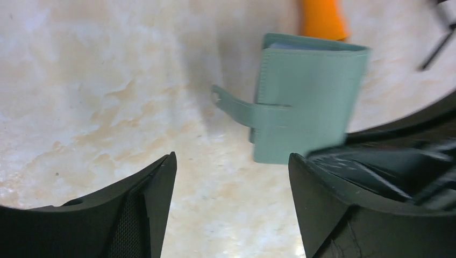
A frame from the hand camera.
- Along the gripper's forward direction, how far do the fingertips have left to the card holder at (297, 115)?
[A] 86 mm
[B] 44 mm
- [B]
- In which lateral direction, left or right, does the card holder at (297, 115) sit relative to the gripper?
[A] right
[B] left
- [A]
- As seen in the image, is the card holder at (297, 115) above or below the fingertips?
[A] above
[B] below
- [A]
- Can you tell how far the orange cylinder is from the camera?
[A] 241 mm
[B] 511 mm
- [A]
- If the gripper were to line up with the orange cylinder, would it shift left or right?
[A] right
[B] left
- [A]
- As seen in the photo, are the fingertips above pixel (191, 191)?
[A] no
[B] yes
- [B]
